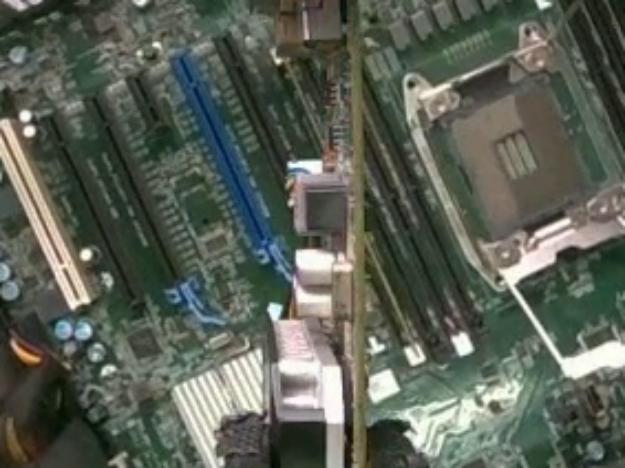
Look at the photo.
The point at (226, 89) from the point at (5, 402), distance?
A: 6.2 inches
B: 9.8 inches
A: 6.2 inches

The point at (515, 360) from the point at (491, 182), distance?
A: 7.1 inches
B: 4.7 inches
C: 3.1 inches
C: 3.1 inches

The point at (219, 3) from the point at (621, 215), distance?
A: 7.7 inches
B: 13.4 inches
A: 7.7 inches

does the point at (515, 360) sit further than 20 inches away from the lens
A: Yes
B: No
B: No

Looking at this photo, what's the depth of the point at (5, 402)?
A: 22.8 inches
B: 12.3 inches
C: 6.6 inches
B: 12.3 inches

depth from camera for the point at (425, 34)
A: 6.8 inches
B: 31.8 inches
C: 14.7 inches
D: 3.2 inches
C: 14.7 inches

How far off is the point at (491, 182) from whoever took this picture?
A: 15.0 inches
B: 7.6 inches
A: 15.0 inches

